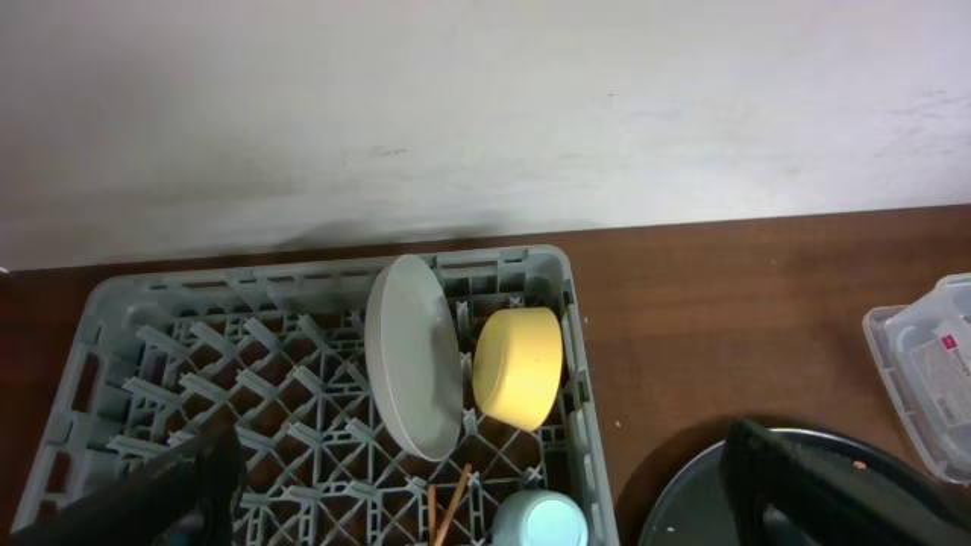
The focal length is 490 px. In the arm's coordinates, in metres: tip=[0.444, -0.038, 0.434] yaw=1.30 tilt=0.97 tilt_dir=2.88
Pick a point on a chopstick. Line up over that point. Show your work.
Chopstick: pixel (466, 470)
Spot straight below the gripper: (487, 529)
Gap right in the image ≈ -0.020 m
Gap up in the image ≈ 0.050 m
Image right, in the arm's axes = (cos(yaw), sin(yaw)) = (cos(1.30), sin(1.30)) = (0.267, 0.964)
Image up, in the arm's axes = (-sin(yaw), cos(yaw)) = (-0.964, 0.267)
Move = gap right × image right + gap up × image up = -0.020 × (0.267, 0.964) + 0.050 × (-0.964, 0.267) = (-0.054, -0.006) m
Target = tip + move = (0.444, -0.038) + (-0.054, -0.006) = (0.390, -0.044) m
Length of the move = √((-0.054)² + (-0.006)²) = 0.054 m
Lined up already (within 0.02 m)? 0.054 ≥ 0.02, so no
